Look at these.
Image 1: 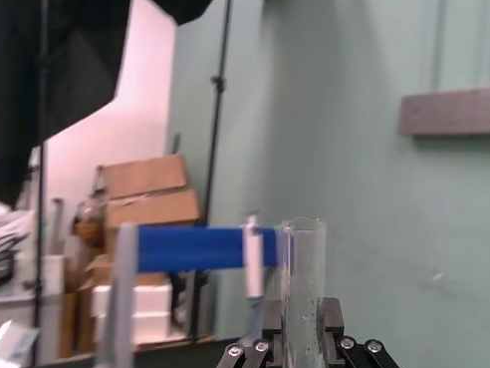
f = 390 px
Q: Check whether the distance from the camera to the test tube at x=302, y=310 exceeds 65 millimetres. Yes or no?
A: yes
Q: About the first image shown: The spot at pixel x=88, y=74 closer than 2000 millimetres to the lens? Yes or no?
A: yes
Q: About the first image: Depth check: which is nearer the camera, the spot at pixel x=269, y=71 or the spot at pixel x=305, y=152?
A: The spot at pixel x=305, y=152 is in front.
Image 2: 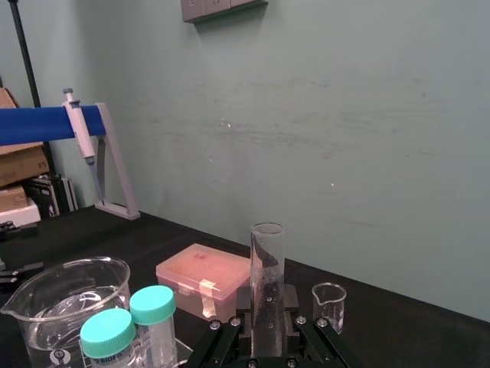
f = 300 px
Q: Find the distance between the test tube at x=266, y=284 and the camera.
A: Its depth is about 153 millimetres.
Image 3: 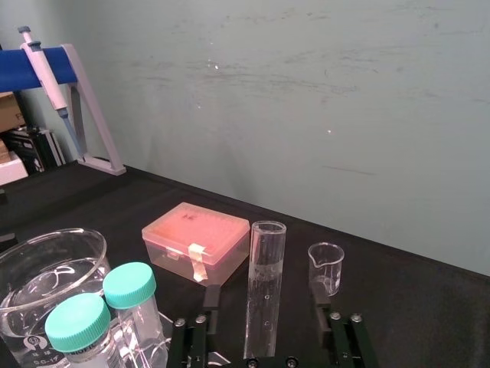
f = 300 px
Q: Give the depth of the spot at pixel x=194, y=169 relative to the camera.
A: 1031 millimetres, roughly.
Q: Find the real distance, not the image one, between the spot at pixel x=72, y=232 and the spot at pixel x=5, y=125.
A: It's about 1661 millimetres.
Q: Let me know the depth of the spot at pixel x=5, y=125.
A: Its depth is about 1501 millimetres.
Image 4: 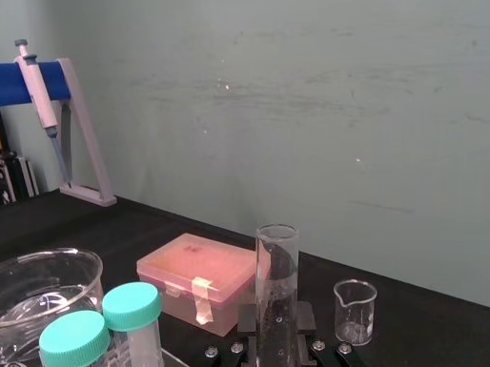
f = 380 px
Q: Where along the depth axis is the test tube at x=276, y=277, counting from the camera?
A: I'd say 152 millimetres.
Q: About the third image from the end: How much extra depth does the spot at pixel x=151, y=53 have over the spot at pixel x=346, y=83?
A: The gap is 342 millimetres.
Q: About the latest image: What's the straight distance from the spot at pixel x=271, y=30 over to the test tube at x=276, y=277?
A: 707 millimetres or so.
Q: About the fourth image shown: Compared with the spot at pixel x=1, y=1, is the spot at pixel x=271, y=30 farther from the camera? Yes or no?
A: no
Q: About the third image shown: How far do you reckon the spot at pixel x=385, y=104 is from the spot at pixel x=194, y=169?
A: About 635 millimetres, straight-line.
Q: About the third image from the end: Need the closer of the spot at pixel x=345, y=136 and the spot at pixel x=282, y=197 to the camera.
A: Looks like the spot at pixel x=345, y=136.
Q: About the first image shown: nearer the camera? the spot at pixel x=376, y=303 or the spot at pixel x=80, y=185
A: The spot at pixel x=376, y=303 is the nearer one.
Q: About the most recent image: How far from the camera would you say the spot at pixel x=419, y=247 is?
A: 708 millimetres or so.
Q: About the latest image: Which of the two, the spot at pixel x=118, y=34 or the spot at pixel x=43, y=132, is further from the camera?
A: The spot at pixel x=43, y=132, I'd say.
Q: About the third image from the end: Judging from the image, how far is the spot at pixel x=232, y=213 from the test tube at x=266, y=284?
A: My estimate is 826 millimetres.
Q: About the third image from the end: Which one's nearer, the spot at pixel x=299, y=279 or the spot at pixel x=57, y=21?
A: The spot at pixel x=299, y=279, by the look of it.
